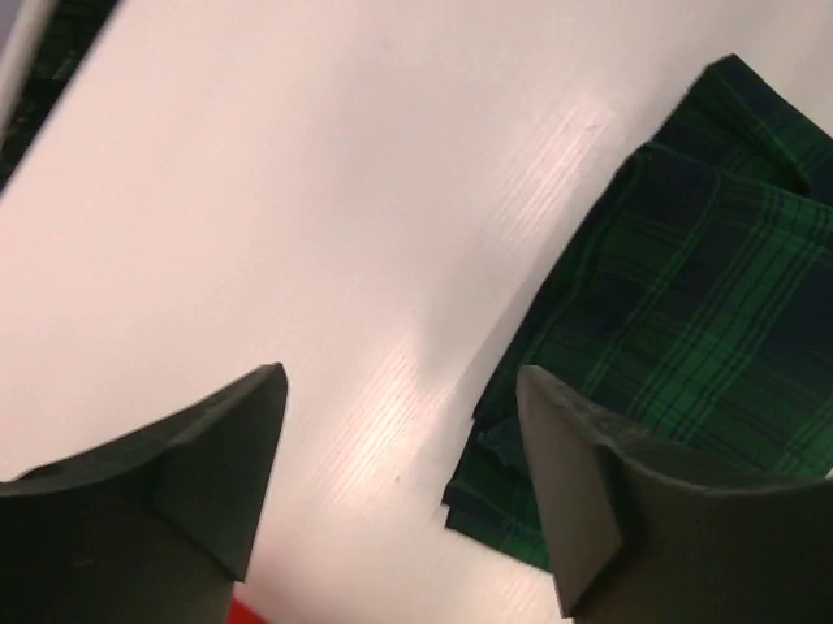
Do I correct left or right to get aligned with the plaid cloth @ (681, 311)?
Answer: Right, no doubt.
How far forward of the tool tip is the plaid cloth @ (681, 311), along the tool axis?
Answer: 113 millimetres from the fingertips.
